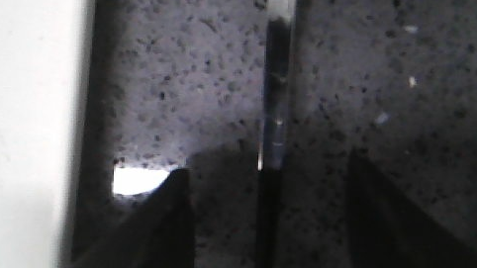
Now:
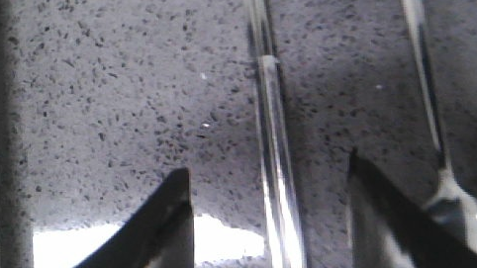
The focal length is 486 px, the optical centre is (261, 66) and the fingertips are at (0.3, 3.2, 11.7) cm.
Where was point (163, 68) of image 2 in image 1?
[353, 57]
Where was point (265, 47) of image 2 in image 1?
out of view
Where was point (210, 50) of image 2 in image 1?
[430, 42]
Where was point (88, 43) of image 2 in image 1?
out of view
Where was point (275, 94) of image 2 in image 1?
out of view
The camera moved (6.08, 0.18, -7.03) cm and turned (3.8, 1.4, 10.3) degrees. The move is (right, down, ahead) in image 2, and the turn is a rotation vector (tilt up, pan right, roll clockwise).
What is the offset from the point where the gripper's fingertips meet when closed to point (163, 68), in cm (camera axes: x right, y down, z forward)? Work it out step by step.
Match in image 1: (353, 57)
Lens distortion: small
Corrected for the turn = (353, 57) rotated by (-3.8, -1.4, -10.3) degrees = (341, 74)
Disparity in x = 341 - 163 = 178 px
Pixels from centre = 341 - 261 = 80 px
Depth = (focal length · move right - pixels from centre · move ahead) / disparity = (486 · 6.08 - 80 · (-7.03)) / 178 = (2954.88 - (-562.4)) / 178 = 3517.28 / 178 = 19.8 cm
Right of the camera = (x - centre x) · depth / focal length = (163 - 261) · 19.8 / 486 = -4.0 cm
Down from the camera = (y - centre y) · depth / focal length = (68 - 66) · 19.8 / 486 = 0.1 cm
From the fingertips = (right, down, depth) - fingertips = (-4.0, 0.1, 19.8) - (0.3, 3.2, 11.7) = (-4.3, -3.1, 8.1) cm
Would the fingertips close on that exact spot? no
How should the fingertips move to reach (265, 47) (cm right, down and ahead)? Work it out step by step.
Match in image 1: out of view, so can't triangulate
Depth by eye ≈ 19.5 cm
Right of the camera = (x - centre x) · depth / focal length = (265 - 261) · 19.5 / 486 = 0.2 cm
Down from the camera = (y - centre y) · depth / focal length = (47 - 66) · 19.5 / 486 = -0.8 cm
From the fingertips = (right, down, depth) - fingertips = (0.2, -0.8, 19.5) - (0.3, 3.2, 11.7) = (-0.1, -4.0, 7.8) cm
Would the fingertips close on that exact spot? no
